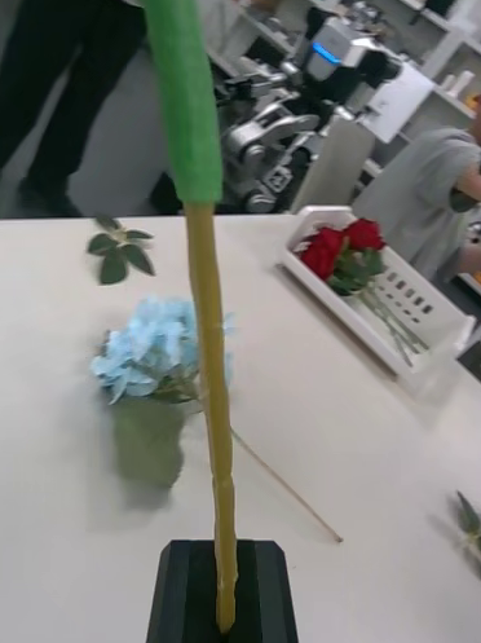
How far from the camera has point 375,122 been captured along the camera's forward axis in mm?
3069

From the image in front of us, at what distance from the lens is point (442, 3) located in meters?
5.206

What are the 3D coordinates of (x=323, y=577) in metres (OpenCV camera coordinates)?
(0.077, 0.237, 0.478)

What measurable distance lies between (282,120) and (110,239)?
193.9cm

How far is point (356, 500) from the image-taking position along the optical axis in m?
0.588

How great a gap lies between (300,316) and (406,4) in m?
5.915

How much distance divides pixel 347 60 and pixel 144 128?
5.297ft

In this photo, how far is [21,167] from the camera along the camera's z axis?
212.4 cm

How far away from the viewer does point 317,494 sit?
0.555 metres

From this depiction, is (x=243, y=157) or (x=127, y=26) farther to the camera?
(x=243, y=157)

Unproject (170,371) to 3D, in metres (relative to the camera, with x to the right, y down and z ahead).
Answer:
(-0.067, 0.047, 0.481)

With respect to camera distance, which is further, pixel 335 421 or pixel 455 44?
pixel 455 44

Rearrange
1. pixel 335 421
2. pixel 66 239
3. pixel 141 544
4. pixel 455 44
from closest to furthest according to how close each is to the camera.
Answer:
pixel 141 544 < pixel 66 239 < pixel 335 421 < pixel 455 44

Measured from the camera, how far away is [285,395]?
658 millimetres

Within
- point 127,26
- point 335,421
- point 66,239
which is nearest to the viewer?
point 66,239

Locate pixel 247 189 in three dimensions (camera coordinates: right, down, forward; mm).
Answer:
(36, -676, 2575)

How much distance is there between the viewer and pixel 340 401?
2.396 feet

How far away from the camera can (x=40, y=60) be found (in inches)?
61.76

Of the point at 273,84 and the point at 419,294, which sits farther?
the point at 273,84

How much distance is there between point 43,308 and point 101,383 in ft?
0.336

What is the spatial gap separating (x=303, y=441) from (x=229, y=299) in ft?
0.807

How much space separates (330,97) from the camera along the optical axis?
2349mm

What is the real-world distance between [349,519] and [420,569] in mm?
98
